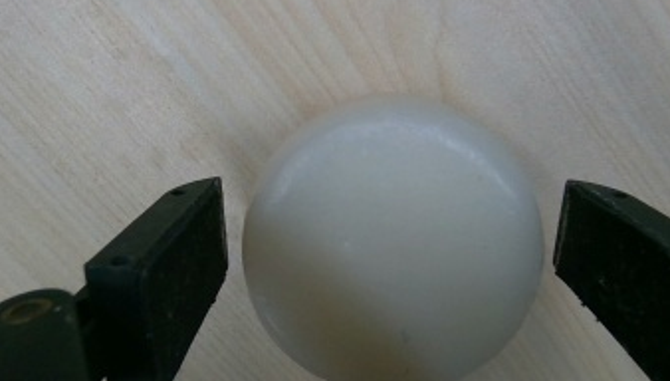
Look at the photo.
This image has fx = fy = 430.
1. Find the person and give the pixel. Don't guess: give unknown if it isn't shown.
unknown
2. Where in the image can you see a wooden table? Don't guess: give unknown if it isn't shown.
(82, 56)
